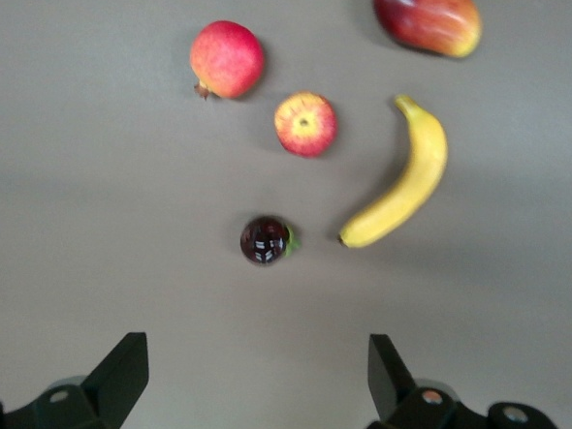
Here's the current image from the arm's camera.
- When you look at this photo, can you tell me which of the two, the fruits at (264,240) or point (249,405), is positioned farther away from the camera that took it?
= point (249,405)
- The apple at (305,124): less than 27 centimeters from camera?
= no
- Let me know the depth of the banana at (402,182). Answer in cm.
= 44.5
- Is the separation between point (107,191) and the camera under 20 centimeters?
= no
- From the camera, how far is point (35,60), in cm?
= 45.6
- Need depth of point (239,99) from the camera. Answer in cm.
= 45.8
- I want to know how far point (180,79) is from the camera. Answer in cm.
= 45.4
